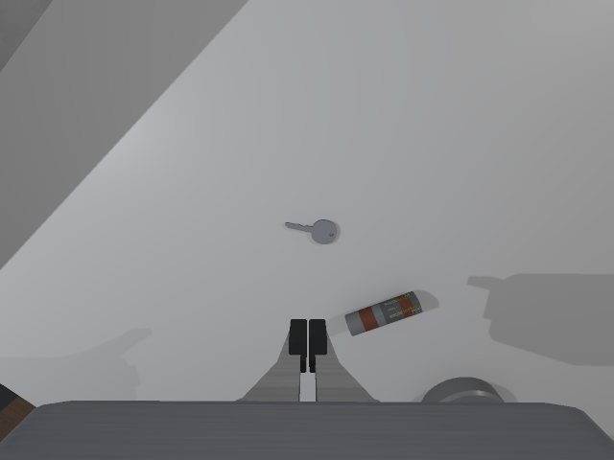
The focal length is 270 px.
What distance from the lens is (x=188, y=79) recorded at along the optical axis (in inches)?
8.16

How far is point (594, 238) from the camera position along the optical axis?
244mm

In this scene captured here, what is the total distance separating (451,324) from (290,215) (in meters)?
0.20

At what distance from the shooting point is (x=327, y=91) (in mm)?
209

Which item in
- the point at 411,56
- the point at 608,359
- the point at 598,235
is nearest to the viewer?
the point at 411,56

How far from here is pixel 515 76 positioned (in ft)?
0.67

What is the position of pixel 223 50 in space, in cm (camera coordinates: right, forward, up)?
(-6.3, 20.1, 13.5)

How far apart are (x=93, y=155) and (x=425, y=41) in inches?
11.05

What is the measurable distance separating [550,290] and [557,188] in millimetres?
103

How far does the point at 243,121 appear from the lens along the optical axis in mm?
216

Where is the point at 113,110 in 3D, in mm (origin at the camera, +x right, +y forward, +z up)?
(-156, 215, 96)

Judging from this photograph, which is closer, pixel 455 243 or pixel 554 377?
pixel 455 243

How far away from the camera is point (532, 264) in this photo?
253 mm

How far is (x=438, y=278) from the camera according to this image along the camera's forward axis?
25.8 cm

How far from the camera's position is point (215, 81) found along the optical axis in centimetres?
20.8

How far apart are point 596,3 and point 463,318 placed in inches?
10.57

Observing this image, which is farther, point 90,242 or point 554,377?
point 554,377
